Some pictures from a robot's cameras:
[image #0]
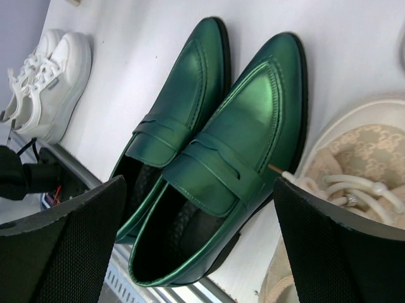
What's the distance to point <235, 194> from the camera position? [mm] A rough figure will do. 226 mm.
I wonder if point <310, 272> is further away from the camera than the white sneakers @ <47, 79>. No.
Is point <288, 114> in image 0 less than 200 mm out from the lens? No.
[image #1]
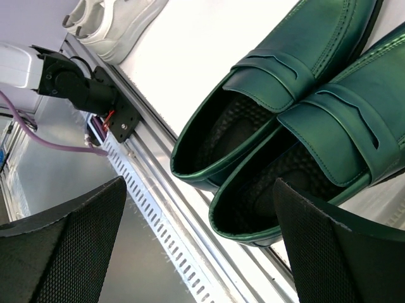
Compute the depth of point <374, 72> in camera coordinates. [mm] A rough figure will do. 201 mm.
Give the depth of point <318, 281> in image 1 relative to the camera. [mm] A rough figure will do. 89 mm.
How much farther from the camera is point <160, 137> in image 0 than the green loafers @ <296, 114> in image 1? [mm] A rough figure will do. 65 mm.
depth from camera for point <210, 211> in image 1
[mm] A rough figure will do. 224 mm.
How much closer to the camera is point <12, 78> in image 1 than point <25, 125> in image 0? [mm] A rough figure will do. 134 mm.
